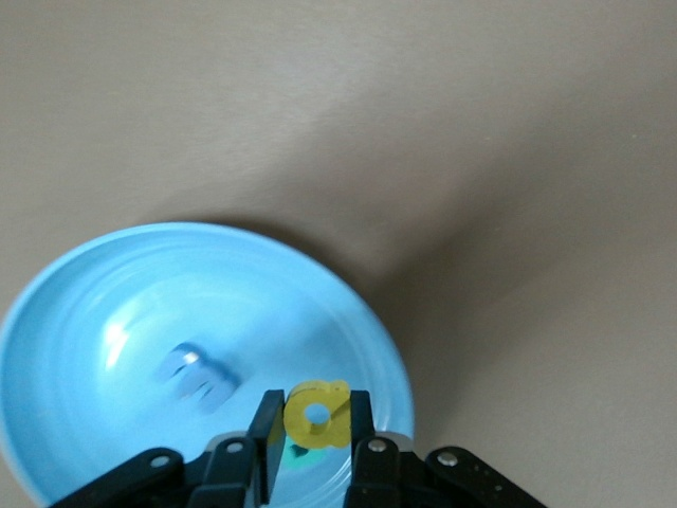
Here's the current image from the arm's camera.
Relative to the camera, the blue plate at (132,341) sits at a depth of 20.4 cm.
